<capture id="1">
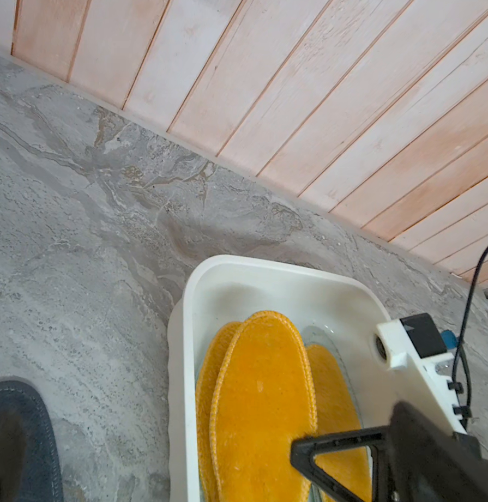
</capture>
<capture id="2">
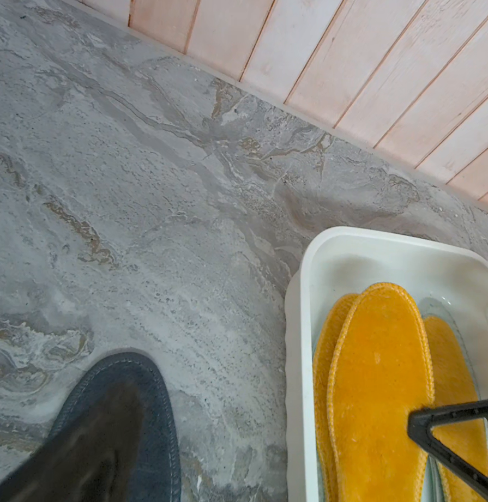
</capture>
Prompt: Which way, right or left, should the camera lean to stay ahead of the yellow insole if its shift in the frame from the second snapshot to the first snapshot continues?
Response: Left

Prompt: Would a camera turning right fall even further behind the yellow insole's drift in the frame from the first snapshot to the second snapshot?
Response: No

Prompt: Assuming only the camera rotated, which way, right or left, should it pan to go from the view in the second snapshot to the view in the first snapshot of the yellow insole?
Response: Right

